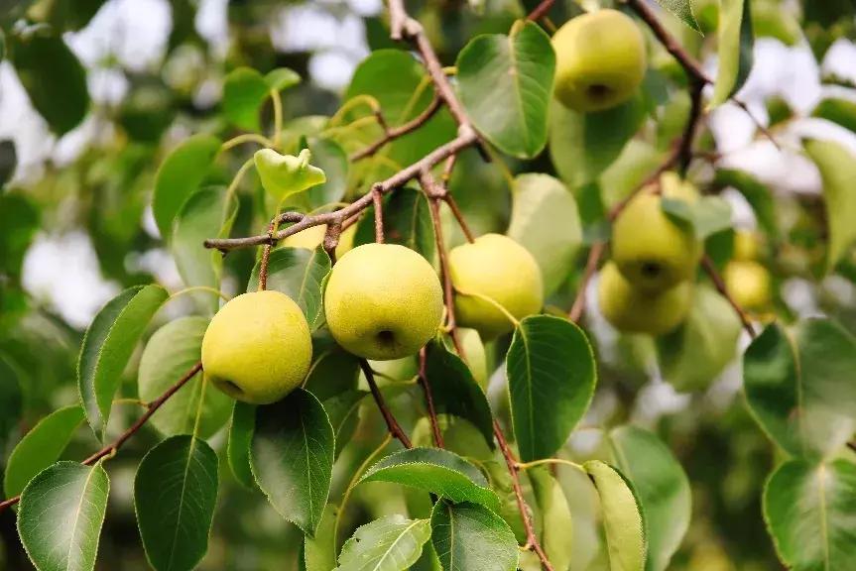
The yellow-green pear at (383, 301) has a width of 2.3 in.
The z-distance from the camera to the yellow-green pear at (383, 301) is 28.2 in.
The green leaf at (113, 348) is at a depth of 30.0 in.
